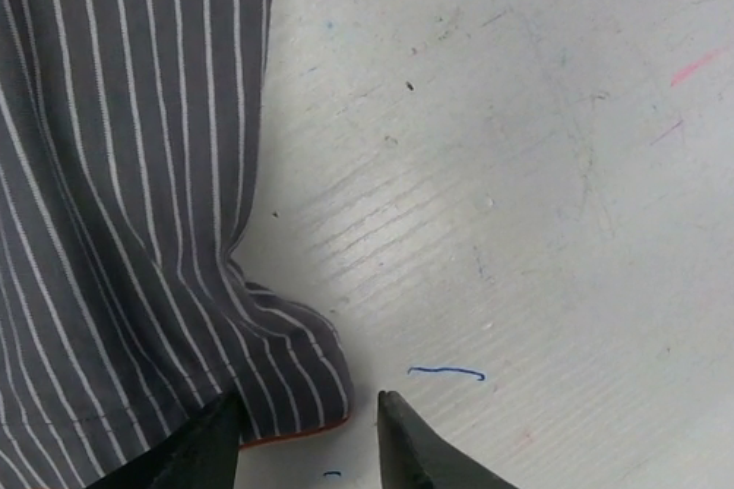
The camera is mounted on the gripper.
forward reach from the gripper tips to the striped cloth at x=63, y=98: 0.036 m
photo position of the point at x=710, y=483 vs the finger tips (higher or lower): lower
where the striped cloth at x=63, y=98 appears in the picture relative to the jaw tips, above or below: above
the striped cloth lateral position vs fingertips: left 0.052 m
